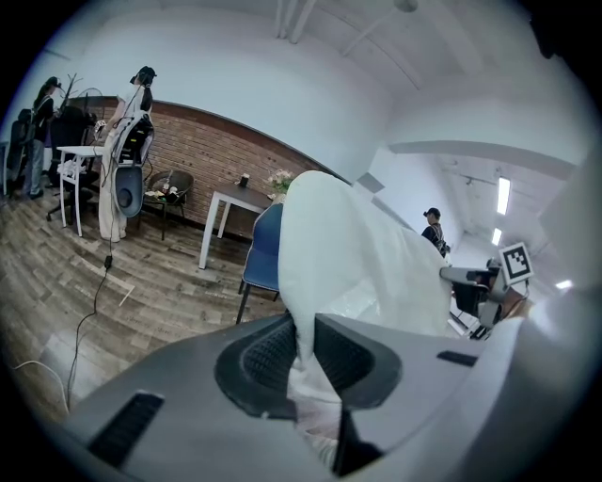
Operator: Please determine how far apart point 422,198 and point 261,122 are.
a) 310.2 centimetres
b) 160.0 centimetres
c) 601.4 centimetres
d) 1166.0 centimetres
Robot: a) 310.2 centimetres
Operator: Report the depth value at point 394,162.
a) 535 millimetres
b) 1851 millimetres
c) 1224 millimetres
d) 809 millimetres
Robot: b) 1851 millimetres
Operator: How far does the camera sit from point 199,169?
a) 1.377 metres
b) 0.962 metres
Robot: a) 1.377 metres
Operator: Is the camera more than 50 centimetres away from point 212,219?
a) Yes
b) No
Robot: a) Yes
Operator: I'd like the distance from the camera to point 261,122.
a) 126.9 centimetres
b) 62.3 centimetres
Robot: a) 126.9 centimetres
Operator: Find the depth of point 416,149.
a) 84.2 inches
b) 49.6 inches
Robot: b) 49.6 inches
